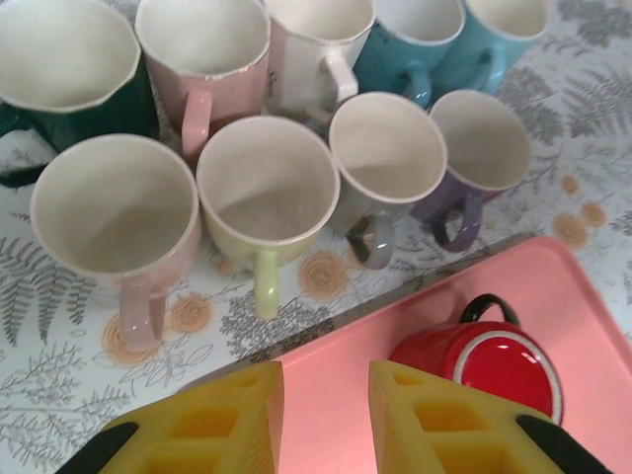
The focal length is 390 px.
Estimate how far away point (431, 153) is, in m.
0.259
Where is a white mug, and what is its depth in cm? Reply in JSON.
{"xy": [312, 48], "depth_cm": 25.6}
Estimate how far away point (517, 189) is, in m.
0.388
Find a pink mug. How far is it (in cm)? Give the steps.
Location: (204, 48)
Endpoints: (155, 84), (265, 84)
Size in the image = 265 - 155 = 110 px
Real size: about 7.0 cm
Distance from the camera = focal length * real size / size in the image = 390 * 7.0 / 110 = 24.8 cm
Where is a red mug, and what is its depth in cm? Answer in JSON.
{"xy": [488, 355], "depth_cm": 22.9}
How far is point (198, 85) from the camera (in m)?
0.228
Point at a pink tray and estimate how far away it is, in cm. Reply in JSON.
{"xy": [536, 276], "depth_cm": 35.3}
